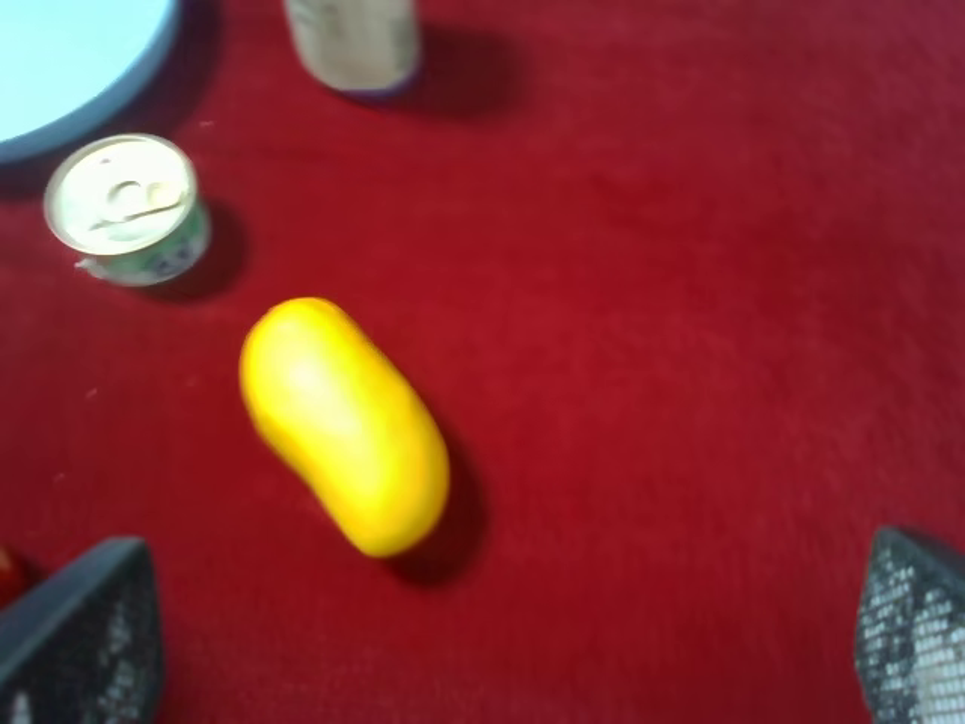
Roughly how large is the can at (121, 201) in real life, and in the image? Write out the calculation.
True size ≈ 7.2 cm
Opposite edges: (103, 139), (147, 286)
Size in the image = √((147 - 103)² + (286 - 139)²) = 153 px
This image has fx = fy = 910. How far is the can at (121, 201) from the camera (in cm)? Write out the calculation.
Depth = focal length · true size / size in the image = 910 · 7.2 / 153 = 42.8 cm
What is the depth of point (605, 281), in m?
0.440
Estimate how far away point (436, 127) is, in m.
0.481
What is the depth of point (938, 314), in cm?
43.0
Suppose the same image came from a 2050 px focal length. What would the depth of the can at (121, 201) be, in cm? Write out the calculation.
Depth = focal length · true size / size in the image = 2050 · 7.2 / 153 = 96.5 cm
